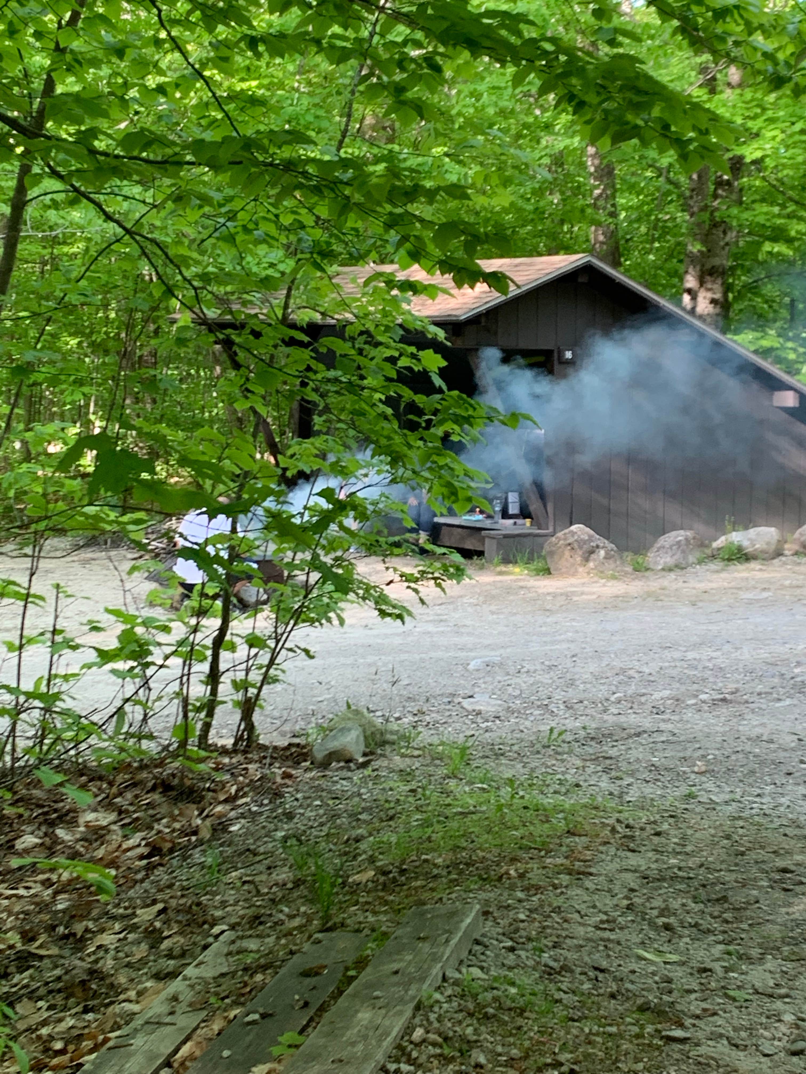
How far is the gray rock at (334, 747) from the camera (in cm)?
577.7
